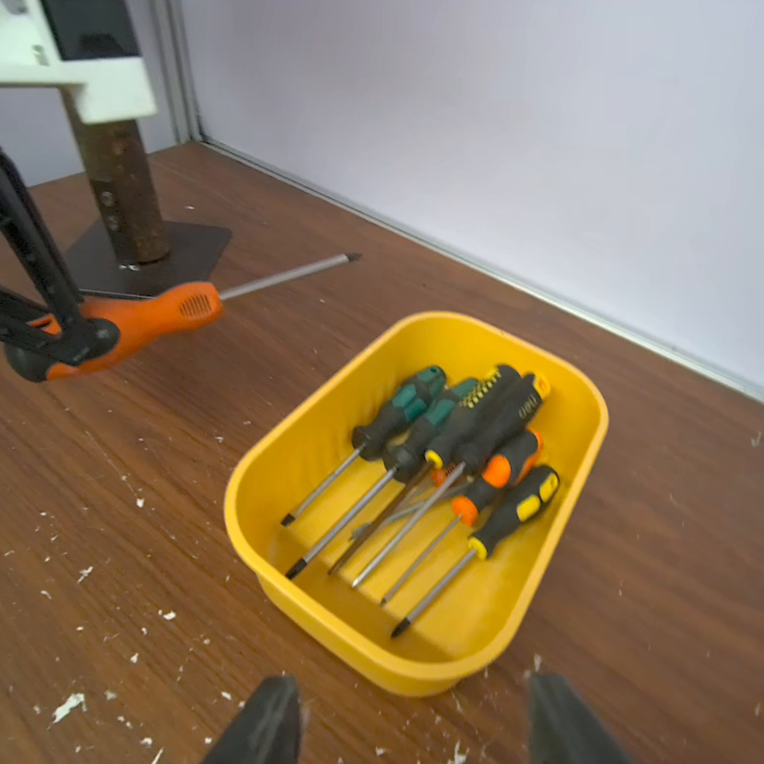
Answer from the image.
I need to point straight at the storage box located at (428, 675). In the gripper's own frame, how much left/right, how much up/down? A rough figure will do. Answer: 9 mm right, then 99 mm down
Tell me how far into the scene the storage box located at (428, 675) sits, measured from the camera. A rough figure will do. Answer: 214 mm
